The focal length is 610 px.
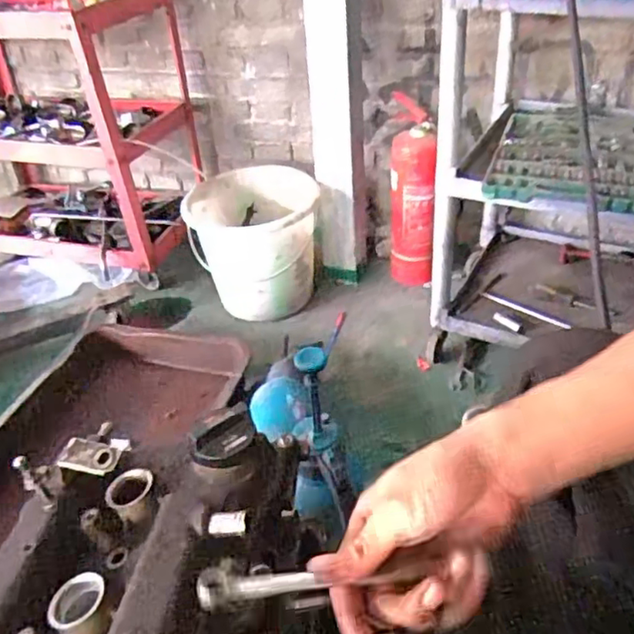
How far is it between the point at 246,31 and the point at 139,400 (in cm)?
100.9

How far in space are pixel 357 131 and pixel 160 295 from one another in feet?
2.35

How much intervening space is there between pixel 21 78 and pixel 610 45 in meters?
1.68

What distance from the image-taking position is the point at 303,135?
1754 millimetres

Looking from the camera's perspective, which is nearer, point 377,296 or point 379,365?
point 379,365

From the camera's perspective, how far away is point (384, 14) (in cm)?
153.6

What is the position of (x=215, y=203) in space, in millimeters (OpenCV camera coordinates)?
(-272, -303, 1617)

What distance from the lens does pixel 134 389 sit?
1349mm

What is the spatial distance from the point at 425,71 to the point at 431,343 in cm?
69.9

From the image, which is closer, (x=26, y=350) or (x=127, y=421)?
(x=127, y=421)

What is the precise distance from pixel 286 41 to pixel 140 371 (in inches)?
37.64

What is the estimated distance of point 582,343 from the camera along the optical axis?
136.7 cm

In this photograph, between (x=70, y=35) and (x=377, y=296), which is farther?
(x=377, y=296)

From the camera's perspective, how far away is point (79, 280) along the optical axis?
5.672ft

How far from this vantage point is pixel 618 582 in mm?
476

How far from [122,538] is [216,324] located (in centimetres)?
121.2

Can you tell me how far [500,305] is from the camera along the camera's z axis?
136.0 cm

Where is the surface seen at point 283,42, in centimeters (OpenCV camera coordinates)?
(-9.0, -74.3, 162.5)

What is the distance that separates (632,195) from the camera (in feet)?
3.30

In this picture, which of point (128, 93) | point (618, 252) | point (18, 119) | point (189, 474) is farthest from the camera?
point (128, 93)

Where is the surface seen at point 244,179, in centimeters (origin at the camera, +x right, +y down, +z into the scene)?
(-19.5, -36.9, 162.5)

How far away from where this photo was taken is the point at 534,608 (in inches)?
19.34

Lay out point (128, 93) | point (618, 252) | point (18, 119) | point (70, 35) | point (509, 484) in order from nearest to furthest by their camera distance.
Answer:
point (509, 484)
point (70, 35)
point (618, 252)
point (18, 119)
point (128, 93)
